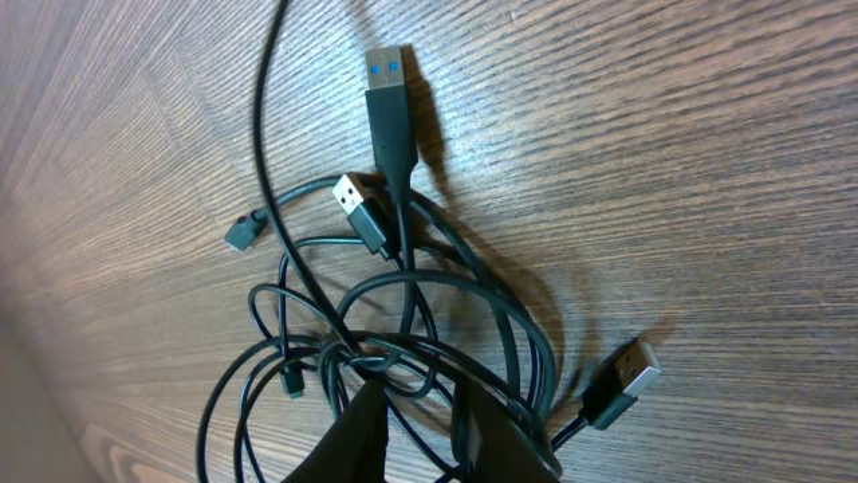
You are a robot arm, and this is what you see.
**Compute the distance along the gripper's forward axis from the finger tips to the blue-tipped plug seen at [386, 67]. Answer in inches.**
3.0 in

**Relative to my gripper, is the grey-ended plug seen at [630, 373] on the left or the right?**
Right

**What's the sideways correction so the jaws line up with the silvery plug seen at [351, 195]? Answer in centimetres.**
Left: 2.6 cm

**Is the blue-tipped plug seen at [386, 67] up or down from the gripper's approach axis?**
Up

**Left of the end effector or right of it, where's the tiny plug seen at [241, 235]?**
Left

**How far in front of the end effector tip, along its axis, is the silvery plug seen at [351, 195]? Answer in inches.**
2.9 in

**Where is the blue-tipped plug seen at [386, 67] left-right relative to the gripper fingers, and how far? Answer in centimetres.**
Left: 1.3 cm

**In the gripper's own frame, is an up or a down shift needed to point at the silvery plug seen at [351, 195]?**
Up

